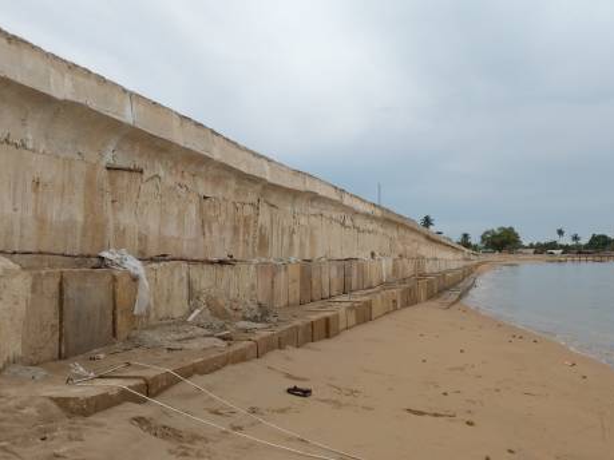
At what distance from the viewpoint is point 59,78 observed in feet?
14.2

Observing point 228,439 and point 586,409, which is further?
point 586,409

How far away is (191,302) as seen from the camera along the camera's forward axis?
19.7ft

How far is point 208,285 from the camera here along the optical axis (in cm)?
636

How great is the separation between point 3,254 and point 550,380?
21.2 feet

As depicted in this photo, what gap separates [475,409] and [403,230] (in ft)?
44.7

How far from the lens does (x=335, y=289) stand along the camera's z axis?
35.3 ft

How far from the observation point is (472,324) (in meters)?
13.3

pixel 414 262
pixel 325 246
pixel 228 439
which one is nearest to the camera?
pixel 228 439

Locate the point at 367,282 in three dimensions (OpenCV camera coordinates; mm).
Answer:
(1339, 1173, 13524)

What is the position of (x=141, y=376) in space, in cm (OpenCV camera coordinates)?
(-100, 89, 376)

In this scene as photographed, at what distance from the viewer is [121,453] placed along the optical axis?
2.87 metres

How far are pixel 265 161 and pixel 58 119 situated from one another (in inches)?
140

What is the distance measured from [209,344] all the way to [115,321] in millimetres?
771

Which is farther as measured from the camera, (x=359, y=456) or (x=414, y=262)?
(x=414, y=262)

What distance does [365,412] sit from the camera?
469 cm

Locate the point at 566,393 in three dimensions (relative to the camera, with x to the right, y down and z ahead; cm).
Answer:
(300, 189, 694)

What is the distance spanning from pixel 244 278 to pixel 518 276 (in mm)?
49304

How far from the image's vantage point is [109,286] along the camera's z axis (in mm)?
4574

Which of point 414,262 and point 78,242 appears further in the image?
point 414,262

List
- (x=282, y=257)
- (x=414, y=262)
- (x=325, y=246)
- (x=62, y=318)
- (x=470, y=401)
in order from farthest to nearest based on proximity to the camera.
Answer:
(x=414, y=262) → (x=325, y=246) → (x=282, y=257) → (x=470, y=401) → (x=62, y=318)

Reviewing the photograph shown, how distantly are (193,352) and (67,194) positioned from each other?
4.92 ft

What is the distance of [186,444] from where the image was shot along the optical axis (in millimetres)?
3219
